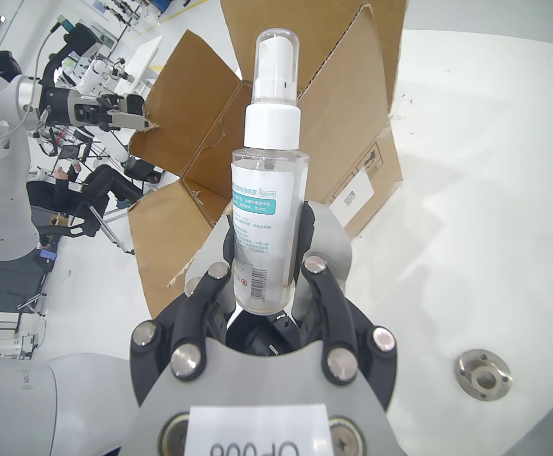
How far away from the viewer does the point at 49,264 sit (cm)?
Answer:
Roughly 384.4 cm from the viewpoint.
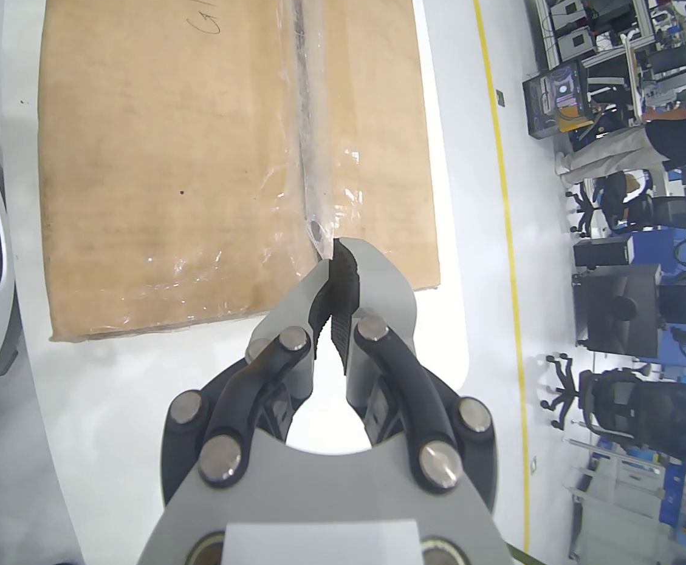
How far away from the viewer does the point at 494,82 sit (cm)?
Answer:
Roughly 199.7 cm from the viewpoint.
